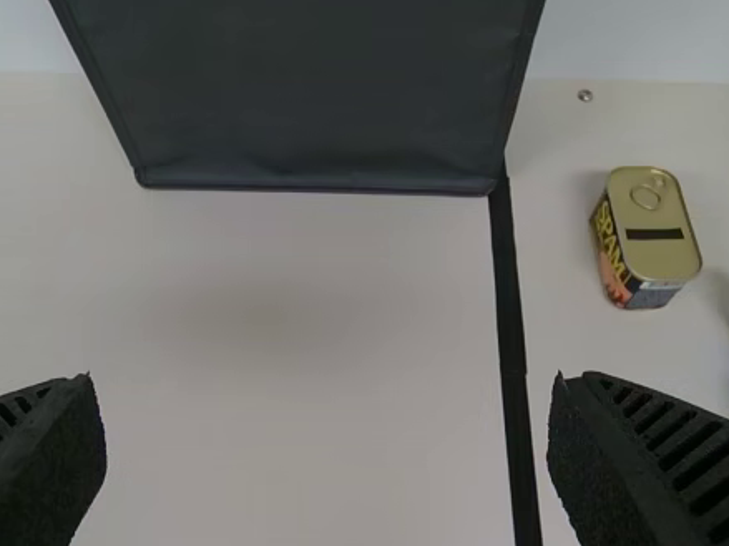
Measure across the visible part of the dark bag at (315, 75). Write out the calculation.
True size ~ 29.7 cm
Edges: (87, 75), (523, 75)
Size in the image = 523 - 87 = 436 px
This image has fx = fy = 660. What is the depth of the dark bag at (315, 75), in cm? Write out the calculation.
Depth = focal length * true size / size in the image = 660 * 29.7 / 436 = 45.0 cm
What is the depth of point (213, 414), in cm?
45.8
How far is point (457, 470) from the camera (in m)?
0.443
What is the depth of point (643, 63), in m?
0.589
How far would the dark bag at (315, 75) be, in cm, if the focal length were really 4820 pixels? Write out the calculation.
Depth = focal length * true size / size in the image = 4820 * 29.7 / 436 = 328.3 cm
